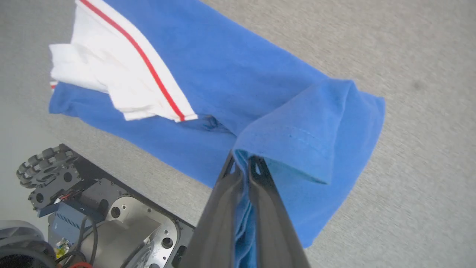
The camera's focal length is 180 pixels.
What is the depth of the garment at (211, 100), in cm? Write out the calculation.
Actual size ≈ 15.5 cm
Opposite edges: (176, 168), (249, 31)
Apparent size = √((249 - 176)² + (168 - 31)²) = 155 px
Distance = focal length · actual size / apparent size = 180 · 15.5 / 155 = 18.0 cm
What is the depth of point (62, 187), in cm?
41.8
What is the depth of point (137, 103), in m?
0.17
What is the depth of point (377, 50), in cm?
16.2
